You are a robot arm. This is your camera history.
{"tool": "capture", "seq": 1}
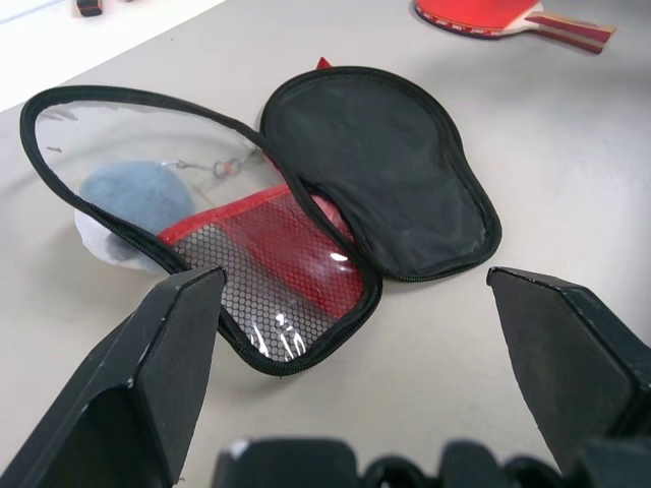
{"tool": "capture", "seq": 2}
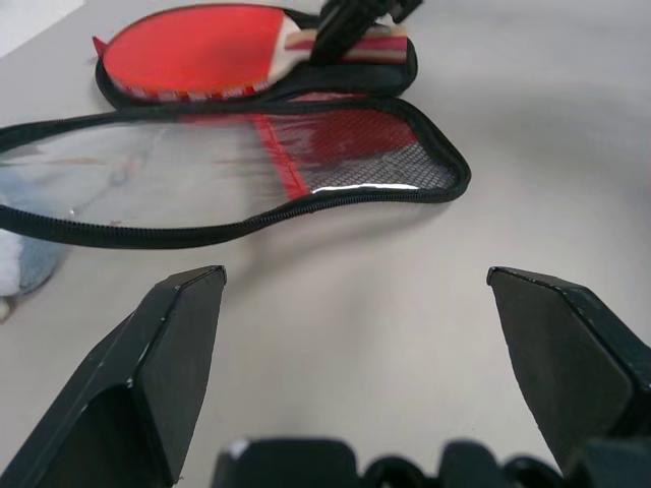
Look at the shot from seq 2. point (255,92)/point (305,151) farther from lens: point (255,92)
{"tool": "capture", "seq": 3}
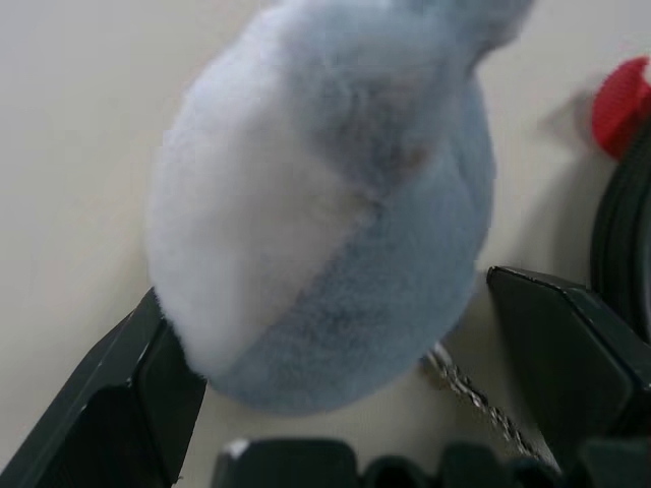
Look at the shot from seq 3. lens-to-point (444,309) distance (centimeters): 7.0
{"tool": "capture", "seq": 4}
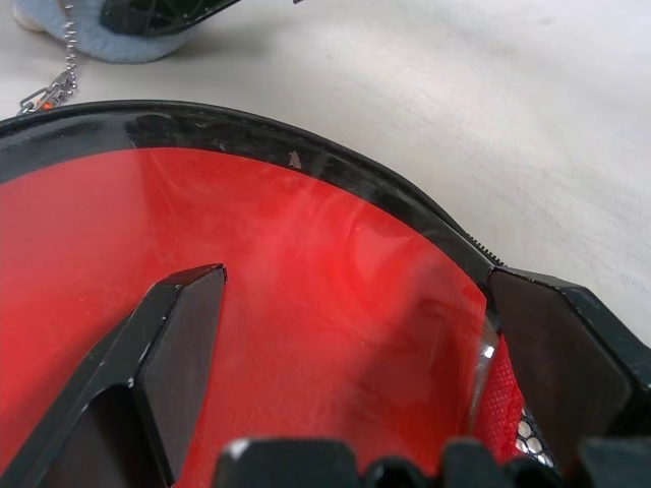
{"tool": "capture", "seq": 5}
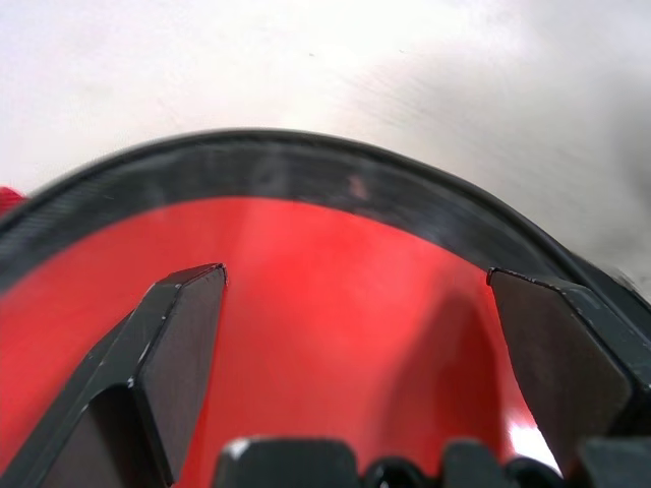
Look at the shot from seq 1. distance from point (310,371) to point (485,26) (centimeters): 43.0
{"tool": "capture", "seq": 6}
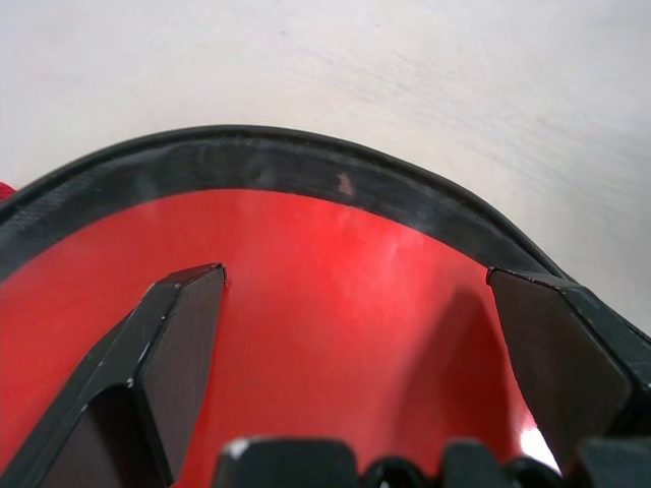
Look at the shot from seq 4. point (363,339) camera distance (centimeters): 10.6
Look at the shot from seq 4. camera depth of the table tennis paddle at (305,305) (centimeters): 11.0
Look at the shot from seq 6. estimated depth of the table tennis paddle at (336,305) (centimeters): 10.7
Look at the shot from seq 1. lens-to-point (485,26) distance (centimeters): 44.2
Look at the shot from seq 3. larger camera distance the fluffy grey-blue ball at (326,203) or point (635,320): point (635,320)
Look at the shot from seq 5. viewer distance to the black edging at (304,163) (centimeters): 12.7
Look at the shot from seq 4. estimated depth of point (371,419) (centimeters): 9.6
